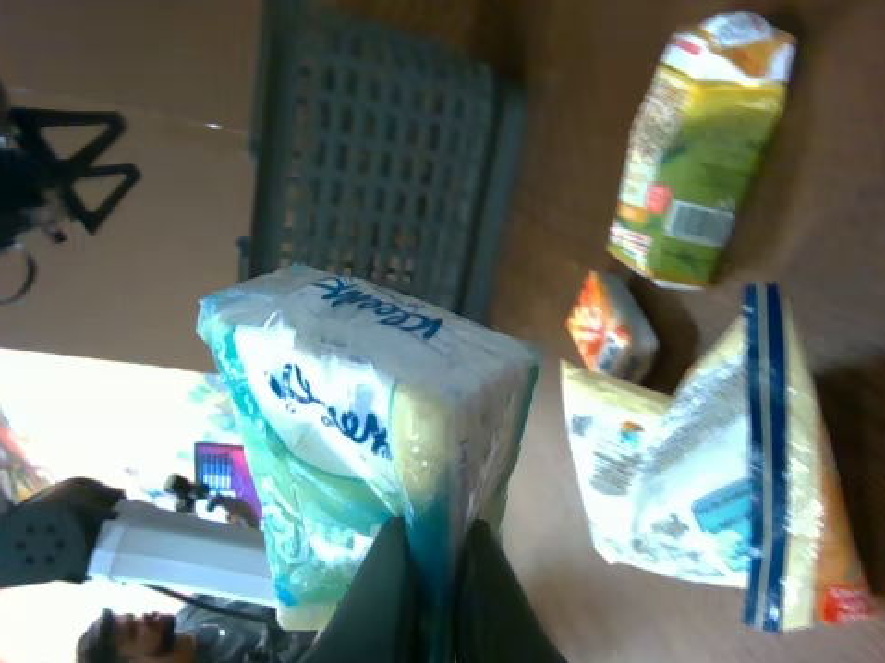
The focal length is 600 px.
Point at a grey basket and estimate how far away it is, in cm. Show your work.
Position in the image: (388, 117)
Opposite edges: (253, 137), (510, 182)
Span in the image = √((510 - 253)² + (182 - 137)²) = 261 px
Real span ≈ 28.3 cm
Depth = focal length · real span / span in the image = 600 · 28.3 / 261 = 65.1 cm
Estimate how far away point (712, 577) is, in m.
0.264
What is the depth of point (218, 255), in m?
0.982
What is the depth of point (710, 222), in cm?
32.1
